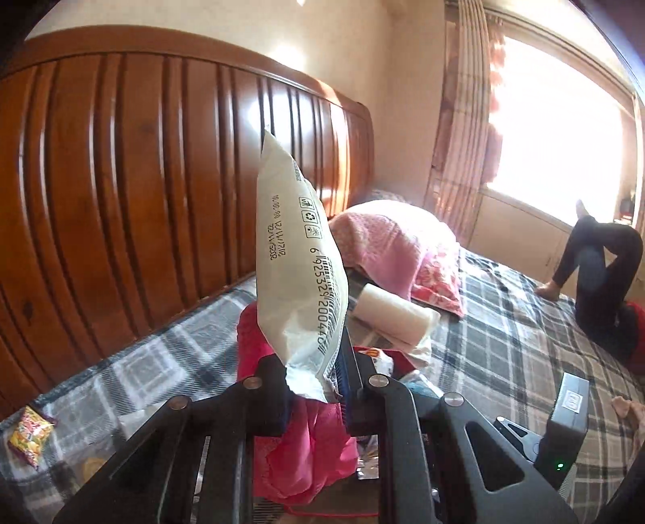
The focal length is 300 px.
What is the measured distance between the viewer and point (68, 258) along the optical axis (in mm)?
271

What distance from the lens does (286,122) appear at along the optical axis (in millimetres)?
572

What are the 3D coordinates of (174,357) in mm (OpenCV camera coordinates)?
(-207, 118, 363)

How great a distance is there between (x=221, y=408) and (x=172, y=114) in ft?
1.399

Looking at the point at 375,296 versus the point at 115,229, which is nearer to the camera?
the point at 115,229

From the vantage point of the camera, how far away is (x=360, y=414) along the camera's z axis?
0.234 ft

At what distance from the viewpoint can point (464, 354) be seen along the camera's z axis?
45.7 centimetres

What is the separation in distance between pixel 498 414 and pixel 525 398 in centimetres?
7.3

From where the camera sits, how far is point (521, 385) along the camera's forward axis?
0.405m

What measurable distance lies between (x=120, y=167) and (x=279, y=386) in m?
0.379

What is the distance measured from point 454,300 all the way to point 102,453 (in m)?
0.629

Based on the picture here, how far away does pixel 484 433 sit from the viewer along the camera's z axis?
5.6 centimetres

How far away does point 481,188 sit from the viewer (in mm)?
1382

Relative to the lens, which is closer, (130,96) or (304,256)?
(304,256)

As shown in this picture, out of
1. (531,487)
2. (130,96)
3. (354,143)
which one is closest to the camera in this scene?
(531,487)

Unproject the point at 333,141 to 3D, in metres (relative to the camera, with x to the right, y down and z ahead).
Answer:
(0.019, -0.351, 0.762)

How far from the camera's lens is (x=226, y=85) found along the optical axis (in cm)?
41.0

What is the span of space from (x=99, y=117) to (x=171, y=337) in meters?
0.319

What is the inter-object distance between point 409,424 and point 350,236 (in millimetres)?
560

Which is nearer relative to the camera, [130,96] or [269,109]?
[130,96]

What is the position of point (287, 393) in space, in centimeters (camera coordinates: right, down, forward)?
(-1.0, 3.3, 7.7)

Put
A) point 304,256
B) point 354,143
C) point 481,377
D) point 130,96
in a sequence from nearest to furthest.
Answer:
point 304,256 < point 130,96 < point 481,377 < point 354,143

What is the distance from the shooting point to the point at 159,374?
0.336 m
